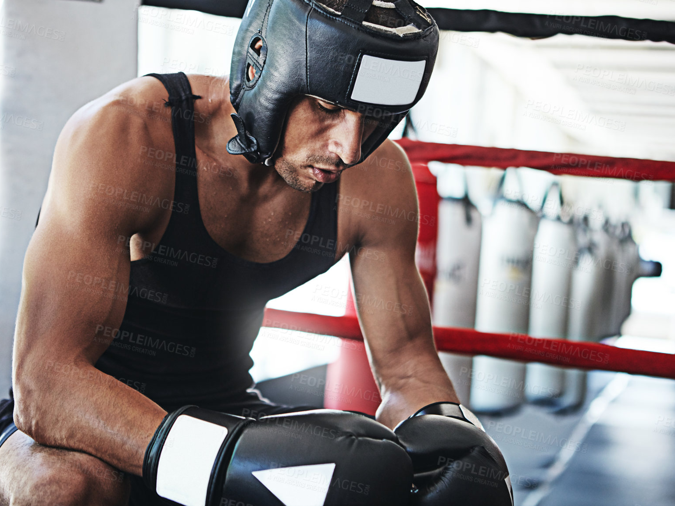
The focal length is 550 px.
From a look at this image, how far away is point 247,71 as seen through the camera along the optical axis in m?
0.99

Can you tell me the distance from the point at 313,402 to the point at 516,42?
421 centimetres

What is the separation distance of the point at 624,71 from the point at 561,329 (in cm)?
310

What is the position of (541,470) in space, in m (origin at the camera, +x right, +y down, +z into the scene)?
(0.93, 0.98, 2.48)

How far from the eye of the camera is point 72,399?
32.1 inches

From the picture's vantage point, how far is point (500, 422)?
3477 millimetres

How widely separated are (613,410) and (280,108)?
4.09 metres

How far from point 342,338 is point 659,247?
9798 mm

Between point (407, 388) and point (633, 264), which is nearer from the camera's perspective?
point (407, 388)

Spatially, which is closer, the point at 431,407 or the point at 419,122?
the point at 431,407

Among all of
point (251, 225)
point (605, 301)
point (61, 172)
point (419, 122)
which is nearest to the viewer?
point (61, 172)

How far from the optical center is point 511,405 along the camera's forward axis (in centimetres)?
403

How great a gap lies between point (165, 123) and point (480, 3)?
527 cm

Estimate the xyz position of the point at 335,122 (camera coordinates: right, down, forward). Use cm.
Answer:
(0, -23, 97)

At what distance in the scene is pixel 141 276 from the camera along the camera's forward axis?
3.44ft

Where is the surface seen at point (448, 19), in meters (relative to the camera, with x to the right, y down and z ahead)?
(0.27, -0.58, 1.35)

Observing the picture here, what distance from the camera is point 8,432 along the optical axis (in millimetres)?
976

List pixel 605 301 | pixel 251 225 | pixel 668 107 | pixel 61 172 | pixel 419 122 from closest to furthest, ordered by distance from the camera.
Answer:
pixel 61 172 → pixel 251 225 → pixel 419 122 → pixel 605 301 → pixel 668 107

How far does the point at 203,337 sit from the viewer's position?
1.14m

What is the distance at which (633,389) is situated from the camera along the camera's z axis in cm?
506

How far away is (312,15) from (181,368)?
73cm

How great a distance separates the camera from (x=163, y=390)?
111 cm

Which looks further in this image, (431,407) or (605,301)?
(605,301)
